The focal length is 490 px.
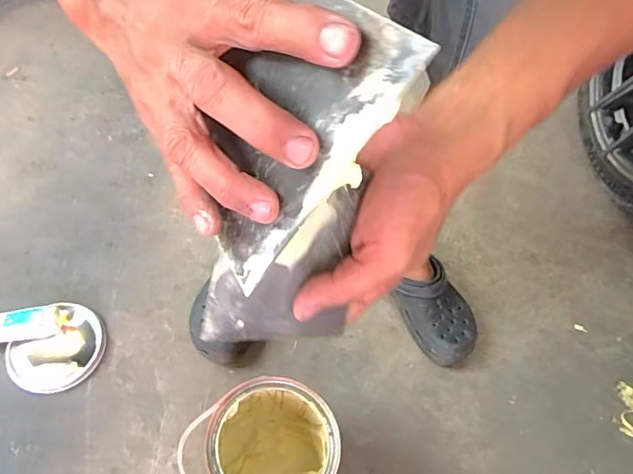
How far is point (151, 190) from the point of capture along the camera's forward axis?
3.179 ft

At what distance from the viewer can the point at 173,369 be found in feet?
2.51

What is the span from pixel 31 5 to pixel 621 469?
168.2 centimetres

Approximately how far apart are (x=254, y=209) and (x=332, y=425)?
17.35 inches

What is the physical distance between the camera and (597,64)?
28.1 cm

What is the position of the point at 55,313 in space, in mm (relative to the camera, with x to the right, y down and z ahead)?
(-430, 126, 773)

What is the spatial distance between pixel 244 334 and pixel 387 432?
535 mm

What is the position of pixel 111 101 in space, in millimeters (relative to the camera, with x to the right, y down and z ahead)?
(-469, -309, 1093)

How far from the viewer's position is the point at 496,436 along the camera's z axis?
75.7 centimetres

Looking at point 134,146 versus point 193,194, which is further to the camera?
point 134,146

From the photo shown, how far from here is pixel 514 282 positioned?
0.92m

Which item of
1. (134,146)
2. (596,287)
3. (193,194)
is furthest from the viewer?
(134,146)

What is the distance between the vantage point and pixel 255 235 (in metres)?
0.25

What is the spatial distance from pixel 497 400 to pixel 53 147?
39.09 inches

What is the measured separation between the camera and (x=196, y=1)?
222mm

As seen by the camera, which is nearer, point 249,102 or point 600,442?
point 249,102

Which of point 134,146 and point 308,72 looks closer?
point 308,72

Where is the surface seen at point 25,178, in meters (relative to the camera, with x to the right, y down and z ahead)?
(-0.599, -0.120, 0.969)

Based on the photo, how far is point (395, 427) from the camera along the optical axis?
0.75 metres

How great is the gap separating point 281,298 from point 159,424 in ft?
1.77

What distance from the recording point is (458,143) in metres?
0.27

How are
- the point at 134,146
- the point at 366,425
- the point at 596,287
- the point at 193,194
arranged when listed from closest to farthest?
the point at 193,194 → the point at 366,425 → the point at 596,287 → the point at 134,146

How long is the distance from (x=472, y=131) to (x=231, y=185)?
0.14m
